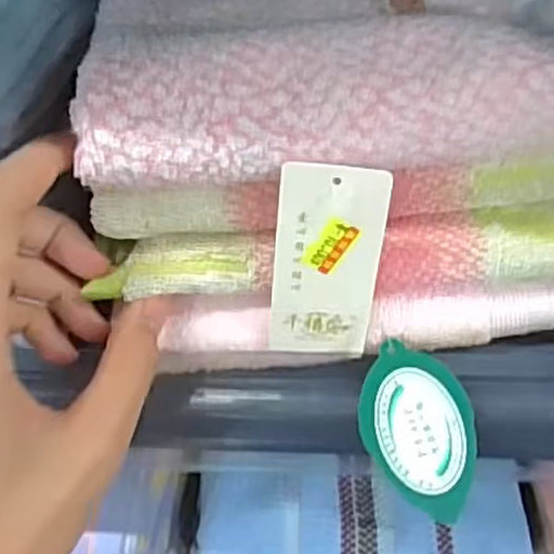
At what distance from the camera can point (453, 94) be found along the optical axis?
0.23 meters

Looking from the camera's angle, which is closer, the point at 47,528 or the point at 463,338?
the point at 47,528

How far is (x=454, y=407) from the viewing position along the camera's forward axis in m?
0.27

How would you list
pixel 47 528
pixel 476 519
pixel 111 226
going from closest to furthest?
pixel 47 528
pixel 111 226
pixel 476 519

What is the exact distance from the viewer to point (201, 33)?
245 mm

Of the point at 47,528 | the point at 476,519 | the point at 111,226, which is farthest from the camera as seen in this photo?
the point at 476,519

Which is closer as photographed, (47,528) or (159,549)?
(47,528)

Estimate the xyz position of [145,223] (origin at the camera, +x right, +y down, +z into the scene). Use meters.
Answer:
(-0.045, -0.019, 0.258)

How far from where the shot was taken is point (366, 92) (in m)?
0.23

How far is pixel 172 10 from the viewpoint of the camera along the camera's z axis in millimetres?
289

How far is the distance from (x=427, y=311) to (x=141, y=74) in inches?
5.17

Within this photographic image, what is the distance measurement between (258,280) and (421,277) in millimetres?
58

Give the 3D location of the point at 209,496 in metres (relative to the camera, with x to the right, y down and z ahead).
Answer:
(-0.037, 0.121, 0.425)

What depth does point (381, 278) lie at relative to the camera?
0.27m

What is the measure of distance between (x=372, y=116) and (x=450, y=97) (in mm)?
25

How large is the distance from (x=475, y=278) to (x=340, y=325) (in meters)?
0.05

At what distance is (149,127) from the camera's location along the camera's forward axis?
0.23 metres

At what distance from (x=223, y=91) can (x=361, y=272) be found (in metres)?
0.08

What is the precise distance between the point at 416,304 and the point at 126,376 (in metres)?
0.11

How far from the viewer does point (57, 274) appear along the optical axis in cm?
27.6

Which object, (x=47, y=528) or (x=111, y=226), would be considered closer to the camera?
(x=47, y=528)

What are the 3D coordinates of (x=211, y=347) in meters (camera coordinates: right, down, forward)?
(-0.024, 0.026, 0.281)

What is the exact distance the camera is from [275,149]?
233 millimetres
